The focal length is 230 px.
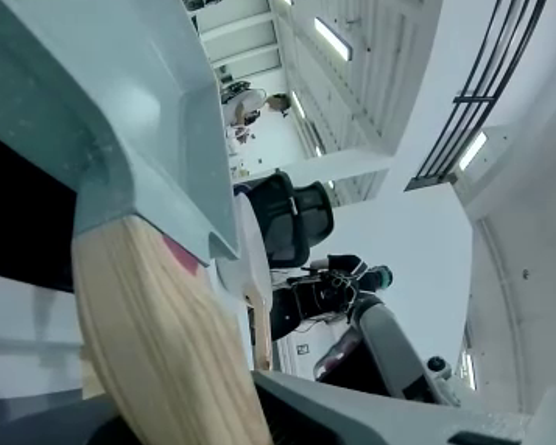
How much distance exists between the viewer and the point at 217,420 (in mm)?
48

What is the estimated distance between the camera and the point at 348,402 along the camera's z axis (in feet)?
0.215

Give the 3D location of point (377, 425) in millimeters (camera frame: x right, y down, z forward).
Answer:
(31, 55, 51)

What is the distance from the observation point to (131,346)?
5.0cm

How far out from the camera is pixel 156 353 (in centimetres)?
5.0

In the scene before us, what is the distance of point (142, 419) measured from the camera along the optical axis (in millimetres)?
44

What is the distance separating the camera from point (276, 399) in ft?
0.225

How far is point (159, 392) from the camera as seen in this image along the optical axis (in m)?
0.047

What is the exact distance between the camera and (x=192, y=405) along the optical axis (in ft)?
0.154

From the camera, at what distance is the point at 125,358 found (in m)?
0.049
